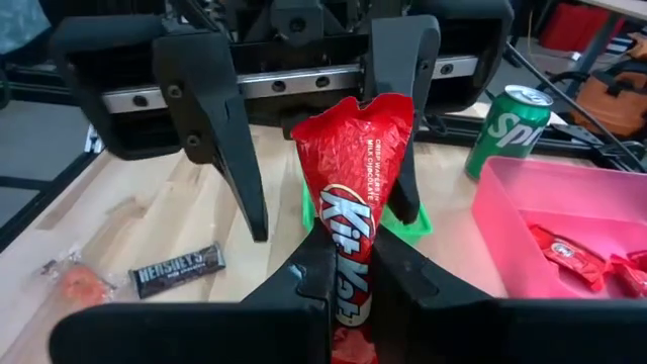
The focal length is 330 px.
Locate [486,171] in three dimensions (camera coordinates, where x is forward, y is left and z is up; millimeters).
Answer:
(363, -183, 9)

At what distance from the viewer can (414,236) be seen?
0.934ft

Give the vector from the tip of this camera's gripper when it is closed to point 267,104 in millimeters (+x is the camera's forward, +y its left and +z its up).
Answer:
(51, 37, 55)

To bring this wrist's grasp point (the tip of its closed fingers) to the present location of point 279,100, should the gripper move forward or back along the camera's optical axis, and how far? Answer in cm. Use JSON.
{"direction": "forward", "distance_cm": 5.1}

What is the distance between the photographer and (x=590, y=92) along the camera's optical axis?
7.949ft

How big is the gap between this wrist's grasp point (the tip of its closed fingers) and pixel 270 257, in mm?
218

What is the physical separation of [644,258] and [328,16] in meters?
0.42

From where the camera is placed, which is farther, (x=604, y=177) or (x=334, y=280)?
(x=604, y=177)

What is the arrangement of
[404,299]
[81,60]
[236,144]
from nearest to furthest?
1. [404,299]
2. [236,144]
3. [81,60]

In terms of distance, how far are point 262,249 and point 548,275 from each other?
0.795 feet

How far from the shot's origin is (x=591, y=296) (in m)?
0.31

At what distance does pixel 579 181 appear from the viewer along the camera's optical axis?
389mm

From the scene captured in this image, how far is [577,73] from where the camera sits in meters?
2.76

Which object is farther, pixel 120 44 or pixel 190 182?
pixel 190 182

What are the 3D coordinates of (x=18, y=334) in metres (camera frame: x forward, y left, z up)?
(0.233, 0.217, -0.110)

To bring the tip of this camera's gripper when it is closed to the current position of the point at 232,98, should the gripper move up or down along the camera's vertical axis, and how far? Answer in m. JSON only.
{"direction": "up", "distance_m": 0.048}

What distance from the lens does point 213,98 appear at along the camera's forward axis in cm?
11.8

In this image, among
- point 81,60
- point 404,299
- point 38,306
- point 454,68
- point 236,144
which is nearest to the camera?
point 404,299

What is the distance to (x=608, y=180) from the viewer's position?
386 mm

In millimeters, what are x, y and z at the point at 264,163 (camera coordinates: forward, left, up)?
(431, 75, 22)

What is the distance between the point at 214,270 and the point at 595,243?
0.42m

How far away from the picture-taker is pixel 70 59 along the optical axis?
0.12m

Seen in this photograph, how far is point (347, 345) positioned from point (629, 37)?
5167mm

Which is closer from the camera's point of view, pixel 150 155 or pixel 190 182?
pixel 150 155

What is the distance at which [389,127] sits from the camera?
0.295 feet

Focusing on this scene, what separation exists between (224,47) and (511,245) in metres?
0.30

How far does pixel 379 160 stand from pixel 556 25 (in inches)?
200.80
